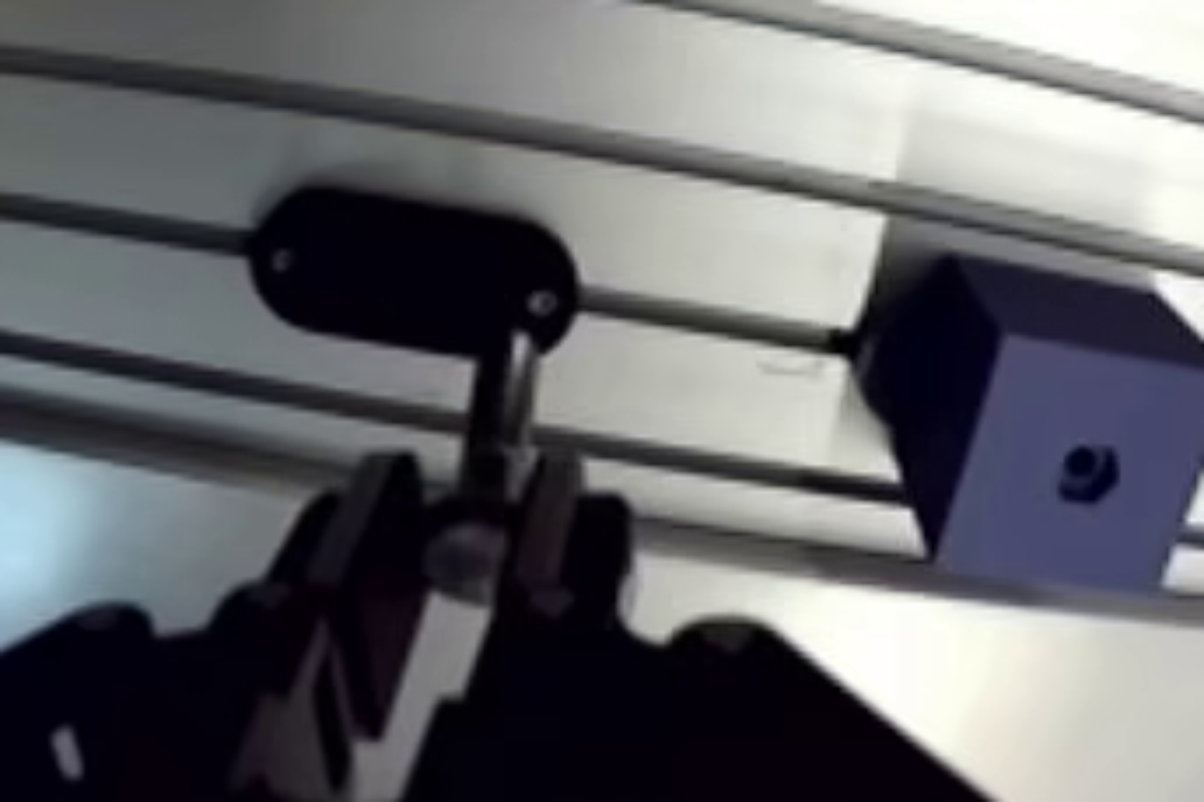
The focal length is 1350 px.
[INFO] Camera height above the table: 39.8cm
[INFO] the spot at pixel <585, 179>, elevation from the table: 0.0cm
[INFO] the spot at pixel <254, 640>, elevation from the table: 28.9cm
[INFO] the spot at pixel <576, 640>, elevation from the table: 28.8cm
